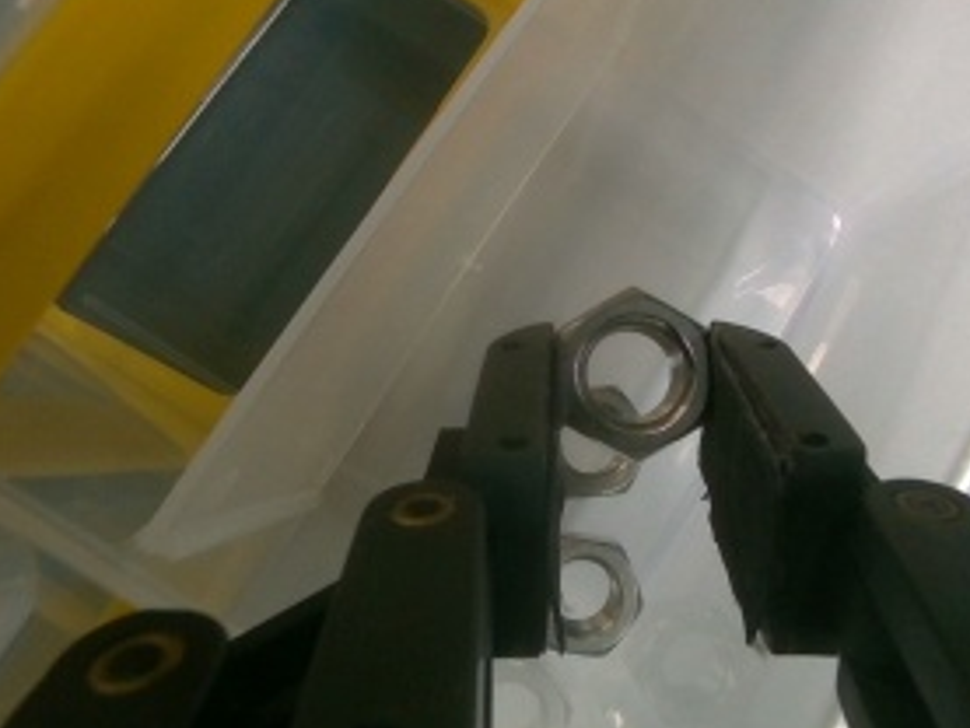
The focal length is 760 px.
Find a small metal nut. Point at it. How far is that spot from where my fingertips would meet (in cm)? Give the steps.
Where the fingertips would meet: pixel (625, 390), depth ≈ 11.4 cm
Small metal nut: pixel (635, 435), depth ≈ 9.1 cm
Ahead = object depth - fingertip depth = 9.1 - 11.4 = -2.3 cm
Right of the fingertips ≈ -0.1 cm
Down from the fingertips ≈ 0.4 cm
Straight-line distance = √(ahead² + right² + down²) = √((-2.3)² + (-0.1)² + 0.4²) = 2.3 cm
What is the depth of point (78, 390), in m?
0.16
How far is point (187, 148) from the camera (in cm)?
17.3
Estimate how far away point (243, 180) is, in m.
0.17
